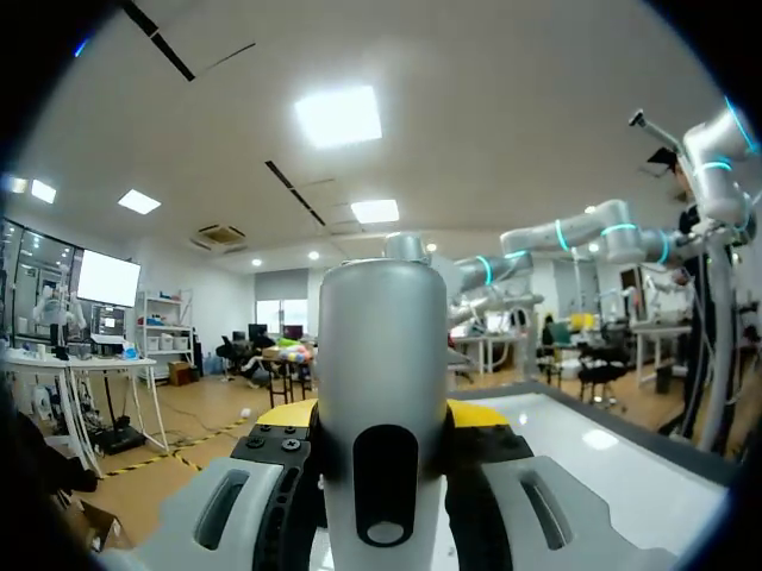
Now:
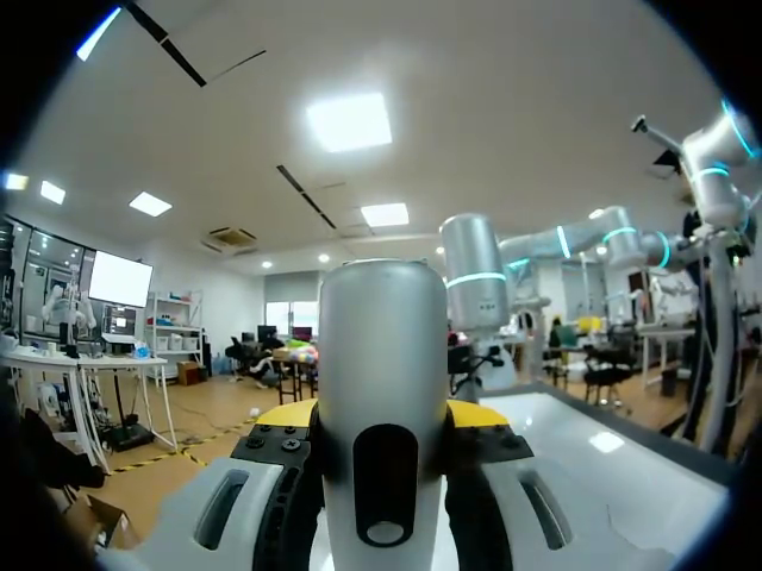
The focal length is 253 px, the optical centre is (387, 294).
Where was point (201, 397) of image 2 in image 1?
[193, 398]
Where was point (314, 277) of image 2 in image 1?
[304, 275]
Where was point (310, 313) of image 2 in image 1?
[300, 311]
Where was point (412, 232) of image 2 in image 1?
[402, 229]
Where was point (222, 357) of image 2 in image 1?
[213, 357]
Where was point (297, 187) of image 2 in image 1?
[286, 183]
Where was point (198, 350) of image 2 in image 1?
[189, 350]
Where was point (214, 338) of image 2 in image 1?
[205, 337]
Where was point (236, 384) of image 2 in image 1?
[227, 384]
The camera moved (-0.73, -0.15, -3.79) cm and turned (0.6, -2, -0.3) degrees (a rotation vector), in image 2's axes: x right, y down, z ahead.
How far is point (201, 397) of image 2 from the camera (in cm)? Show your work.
Same point in image 1: (193, 398)
Lens distortion: too large to triangulate
Depth by eye ≈ 259.3 cm
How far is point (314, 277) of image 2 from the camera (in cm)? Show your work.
Same point in image 1: (304, 275)
Lens distortion: small
Corrected for the turn = (304, 275) rotated by (-0.6, 2, 0.3) degrees = (314, 277)
Parallax in x = 314 − 314 = 0 px, too small to triangulate
Depth by eye ≈ 544.0 cm
